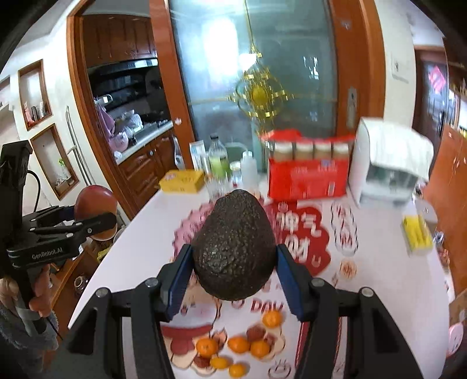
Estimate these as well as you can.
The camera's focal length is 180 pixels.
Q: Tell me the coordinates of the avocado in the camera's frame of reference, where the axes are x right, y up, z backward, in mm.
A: (0, -27, -102)
